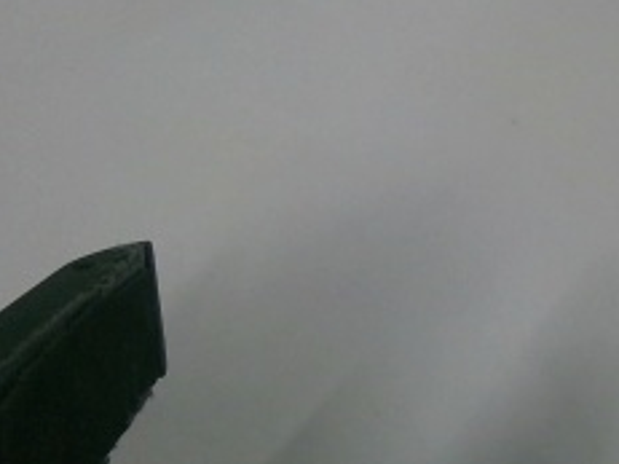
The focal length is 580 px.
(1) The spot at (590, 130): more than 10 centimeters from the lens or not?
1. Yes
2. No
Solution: 1
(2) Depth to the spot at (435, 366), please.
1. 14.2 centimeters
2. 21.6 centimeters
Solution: 1
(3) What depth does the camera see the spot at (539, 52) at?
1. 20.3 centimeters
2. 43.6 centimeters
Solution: 1
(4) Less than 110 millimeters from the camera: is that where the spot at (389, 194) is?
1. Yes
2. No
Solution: 2
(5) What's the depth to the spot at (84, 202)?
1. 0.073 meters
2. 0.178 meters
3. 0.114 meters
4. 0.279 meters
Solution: 2
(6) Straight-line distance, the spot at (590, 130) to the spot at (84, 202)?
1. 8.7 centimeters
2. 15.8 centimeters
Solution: 2
